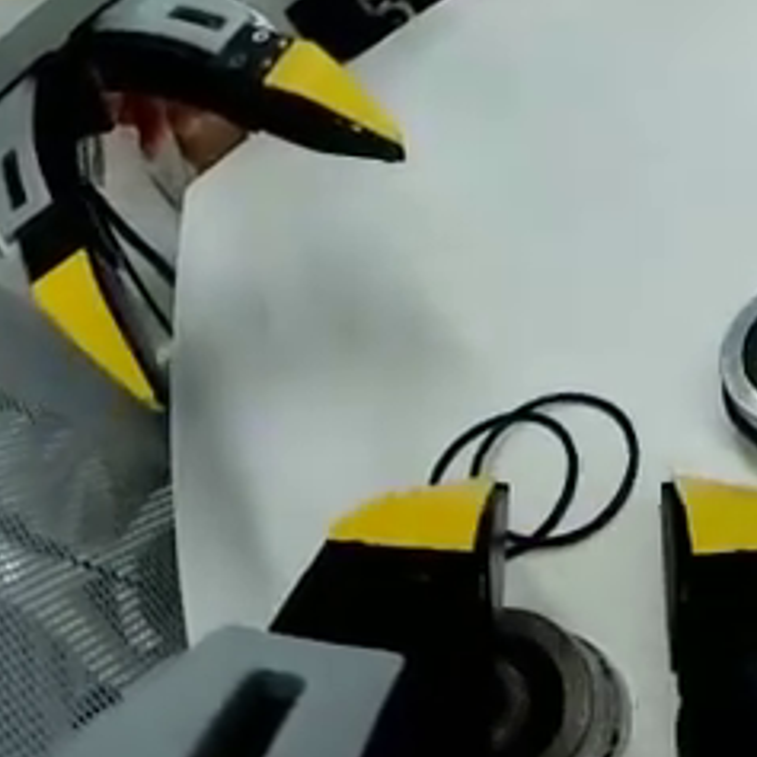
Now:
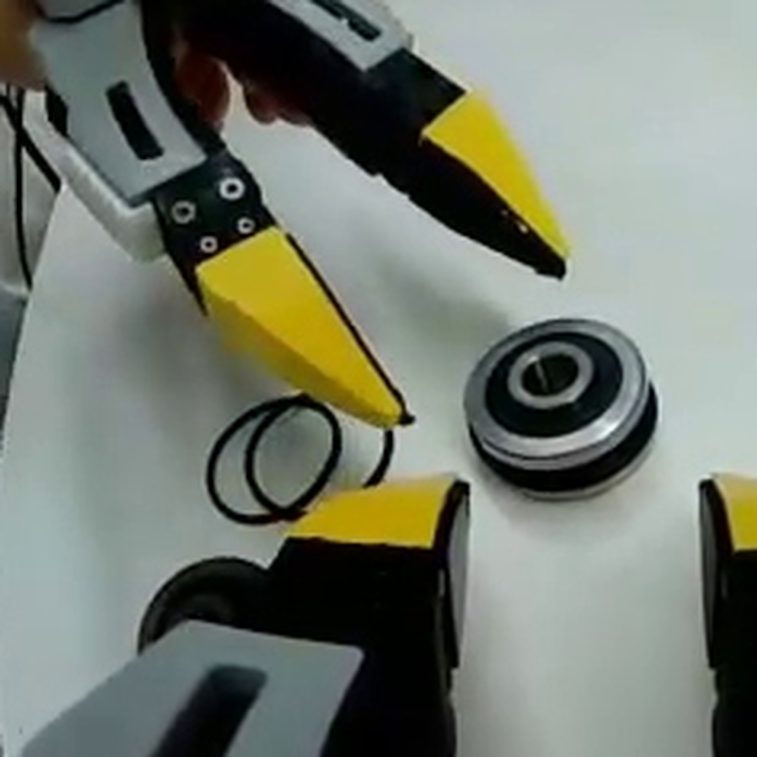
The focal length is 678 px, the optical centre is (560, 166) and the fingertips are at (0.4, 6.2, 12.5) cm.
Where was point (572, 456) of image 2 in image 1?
out of view
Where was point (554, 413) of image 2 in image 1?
out of view
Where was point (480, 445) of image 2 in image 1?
[742, 421]
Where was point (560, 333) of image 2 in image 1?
out of view
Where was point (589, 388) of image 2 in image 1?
out of view
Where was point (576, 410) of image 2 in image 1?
out of view
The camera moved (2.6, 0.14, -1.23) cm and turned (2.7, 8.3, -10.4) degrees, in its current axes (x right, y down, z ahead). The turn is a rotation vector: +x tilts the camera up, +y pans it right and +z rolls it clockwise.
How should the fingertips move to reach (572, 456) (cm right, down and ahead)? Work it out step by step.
Match in image 1: out of view, so can't triangulate
Depth ≈ 13.1 cm
Right of the camera ≈ 0.2 cm
Down from the camera ≈ 6.0 cm
From the fingertips = (right, down, depth) − fingertips = (0.2, 6.0, 13.1) − (0.4, 6.2, 12.5) = (-0.2, -0.2, 0.6) cm
Between the fingers? maybe
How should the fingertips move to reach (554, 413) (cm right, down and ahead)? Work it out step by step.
Match in image 1: out of view, so can't triangulate
Depth ≈ 13.7 cm
Right of the camera ≈ -0.1 cm
Down from the camera ≈ 5.2 cm
From the fingertips = (right, down, depth) − fingertips = (-0.1, 5.2, 13.7) − (0.4, 6.2, 12.5) = (-0.5, -1.0, 1.2) cm
Between the fingers? maybe
